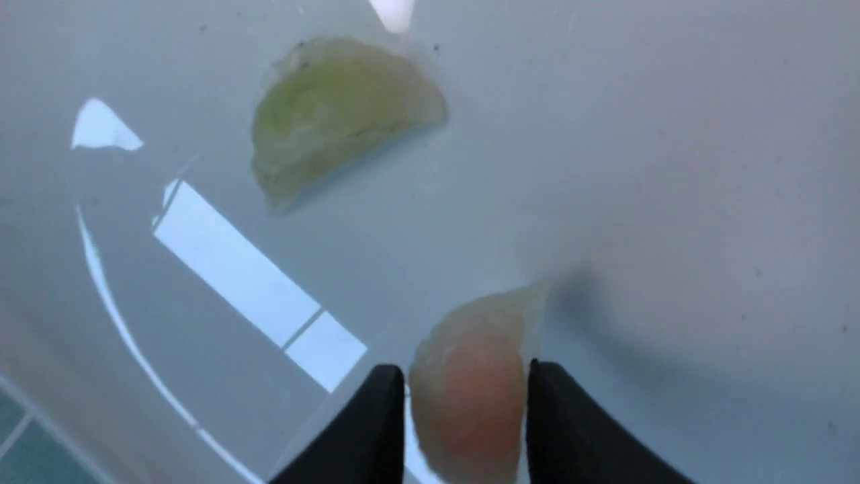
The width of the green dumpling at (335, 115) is 3 cm.
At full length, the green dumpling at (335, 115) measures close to 5 cm.
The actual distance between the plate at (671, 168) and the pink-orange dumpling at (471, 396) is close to 7 cm.
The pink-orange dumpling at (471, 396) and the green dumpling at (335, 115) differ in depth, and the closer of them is the pink-orange dumpling.
